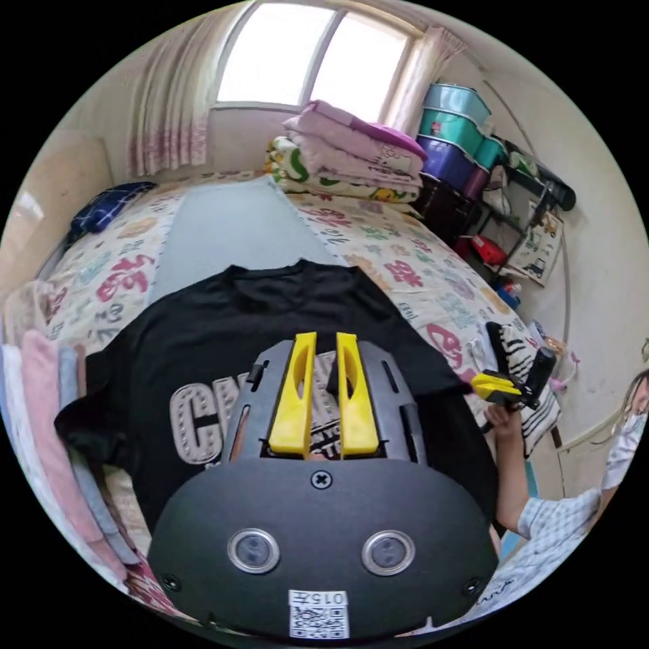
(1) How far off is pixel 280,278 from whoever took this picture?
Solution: ~39.1 centimeters.
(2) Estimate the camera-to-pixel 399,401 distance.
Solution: ~7.5 centimeters.
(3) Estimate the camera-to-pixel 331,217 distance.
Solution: ~70.6 centimeters.
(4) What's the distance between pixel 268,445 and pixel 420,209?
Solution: ~167.8 centimeters.
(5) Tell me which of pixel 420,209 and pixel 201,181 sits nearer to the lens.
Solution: Pixel 201,181.
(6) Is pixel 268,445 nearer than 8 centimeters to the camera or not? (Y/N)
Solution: Y.
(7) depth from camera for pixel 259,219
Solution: ~55.4 centimeters.
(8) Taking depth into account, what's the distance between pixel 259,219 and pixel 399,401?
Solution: ~67.9 centimeters.
